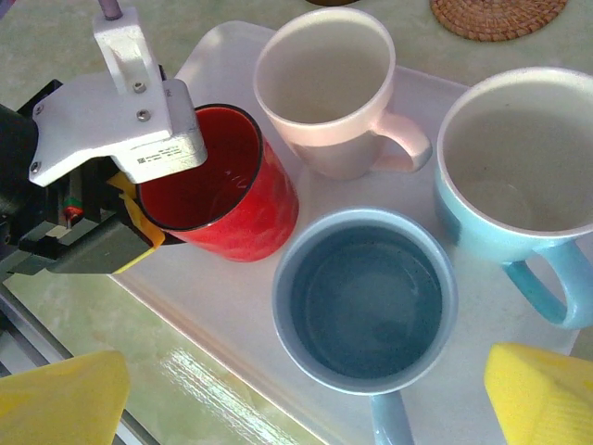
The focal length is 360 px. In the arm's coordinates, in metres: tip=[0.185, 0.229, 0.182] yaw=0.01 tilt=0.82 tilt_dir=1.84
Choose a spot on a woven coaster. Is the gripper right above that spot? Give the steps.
Woven coaster: at (485, 20)
Spot straight below the gripper: (370, 358)
Gap right in the picture ≈ 0.117 m
Gap up in the picture ≈ 0.259 m
Picture right, in the arm's axes = (cos(yaw), sin(yaw)) = (cos(0.01), sin(0.01)) = (1.000, 0.010)
Picture up, in the arm's axes = (-sin(yaw), cos(yaw)) = (-0.010, 1.000)
Move = gap right · picture right + gap up · picture up = 0.117 · (1.000, 0.010) + 0.259 · (-0.010, 1.000) = (0.114, 0.260) m
New position = tip + move = (0.185, 0.229) + (0.114, 0.260) = (0.299, 0.489) m
Length of the move = √(0.114² + 0.260²) = 0.284 m
Lined up (within 0.02 m)? 0.284 ≥ 0.02, so no
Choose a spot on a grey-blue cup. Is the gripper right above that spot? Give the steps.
Grey-blue cup: at (365, 300)
Spot straight below the gripper: (370, 358)
Gap right in the picture ≈ -0.001 m
Gap up in the picture ≈ 0.038 m
Picture right, in the arm's axes = (cos(yaw), sin(yaw)) = (cos(0.01), sin(0.01)) = (1.000, 0.010)
Picture up, in the arm's axes = (-sin(yaw), cos(yaw)) = (-0.010, 1.000)
Move = gap right · picture right + gap up · picture up = -0.001 · (1.000, 0.010) + 0.038 · (-0.010, 1.000) = (-0.001, 0.038) m
New position = tip + move = (0.185, 0.229) + (-0.001, 0.038) = (0.184, 0.267) m
Length of the move = √((-0.001)² + 0.038²) = 0.038 m
Lined up (within 0.02 m)? 0.038 ≥ 0.02, so no
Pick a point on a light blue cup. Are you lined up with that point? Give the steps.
Light blue cup: at (515, 141)
Spot straight below the gripper: (370, 358)
Gap right in the picture ≈ 0.098 m
Gap up in the picture ≈ 0.116 m
Picture right, in the arm's axes = (cos(yaw), sin(yaw)) = (cos(0.01), sin(0.01)) = (1.000, 0.010)
Picture up, in the arm's axes = (-sin(yaw), cos(yaw)) = (-0.010, 1.000)
Move = gap right · picture right + gap up · picture up = 0.098 · (1.000, 0.010) + 0.116 · (-0.010, 1.000) = (0.097, 0.117) m
New position = tip + move = (0.185, 0.229) + (0.097, 0.117) = (0.282, 0.346) m
Length of the move = √(0.097² + 0.117²) = 0.152 m
Lined up (within 0.02 m)? 0.152 ≥ 0.02, so no
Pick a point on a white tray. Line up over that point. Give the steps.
White tray: at (215, 298)
Spot straight below the gripper: (370, 358)
Gap right in the picture ≈ -0.119 m
Gap up in the picture ≈ 0.046 m
Picture right, in the arm's axes = (cos(yaw), sin(yaw)) = (cos(0.01), sin(0.01)) = (1.000, 0.010)
Picture up, in the arm's axes = (-sin(yaw), cos(yaw)) = (-0.010, 1.000)
Move = gap right · picture right + gap up · picture up = -0.119 · (1.000, 0.010) + 0.046 · (-0.010, 1.000) = (-0.119, 0.045) m
New position = tip + move = (0.185, 0.229) + (-0.119, 0.045) = (0.066, 0.274) m
Length of the move = √((-0.119)² + 0.045²) = 0.127 m
Lined up before moving (within 0.02 m)? 0.127 ≥ 0.02, so no
